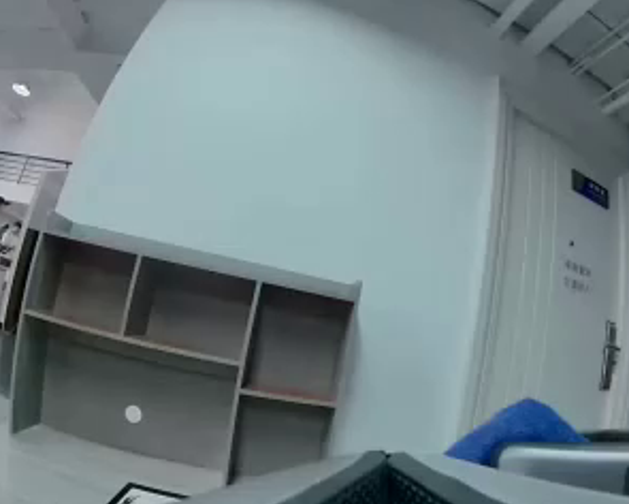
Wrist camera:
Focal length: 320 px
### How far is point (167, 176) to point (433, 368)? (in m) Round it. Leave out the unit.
1.03

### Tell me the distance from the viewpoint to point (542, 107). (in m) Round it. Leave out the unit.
1.28

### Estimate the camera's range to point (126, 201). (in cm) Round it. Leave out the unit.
96

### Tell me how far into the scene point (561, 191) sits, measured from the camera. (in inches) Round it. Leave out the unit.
48

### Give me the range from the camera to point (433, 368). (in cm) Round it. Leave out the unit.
95

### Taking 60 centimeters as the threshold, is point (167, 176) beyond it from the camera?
yes

